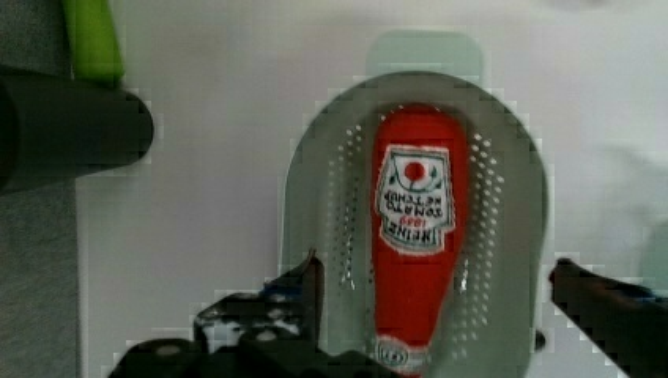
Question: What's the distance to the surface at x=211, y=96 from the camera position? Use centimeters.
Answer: 34 cm

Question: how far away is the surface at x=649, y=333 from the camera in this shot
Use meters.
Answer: 0.12 m

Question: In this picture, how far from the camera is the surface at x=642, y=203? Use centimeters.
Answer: 32 cm

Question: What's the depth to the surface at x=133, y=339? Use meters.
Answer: 0.35 m

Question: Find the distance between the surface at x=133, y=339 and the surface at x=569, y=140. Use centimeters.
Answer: 33 cm

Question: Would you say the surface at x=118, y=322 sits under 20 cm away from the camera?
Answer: no

